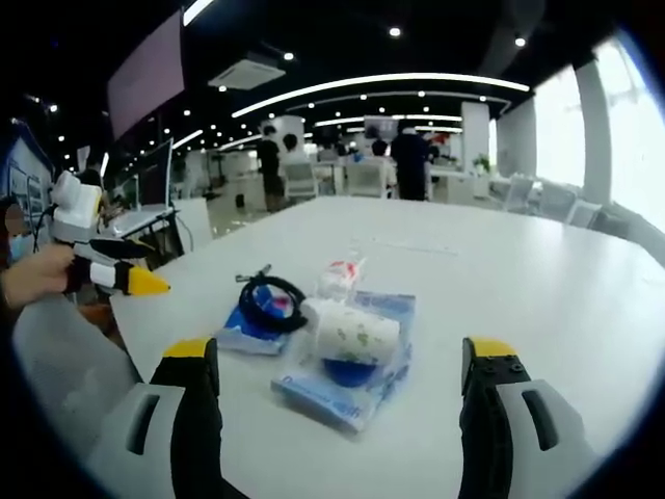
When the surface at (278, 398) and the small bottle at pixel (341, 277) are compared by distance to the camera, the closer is the surface at (278, 398).
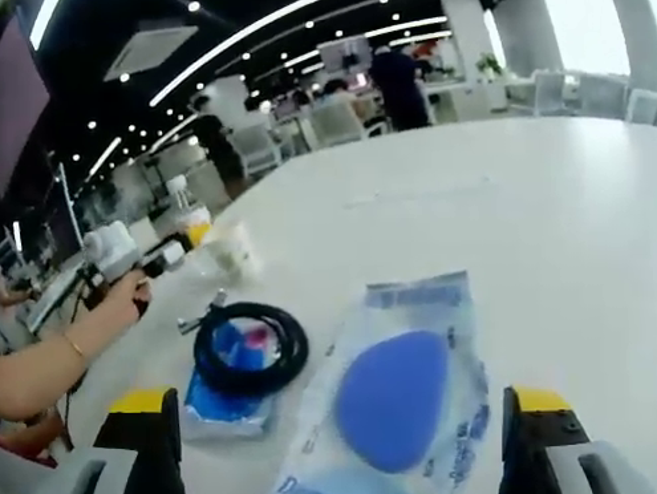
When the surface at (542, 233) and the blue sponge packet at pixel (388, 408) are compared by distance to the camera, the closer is the blue sponge packet at pixel (388, 408).
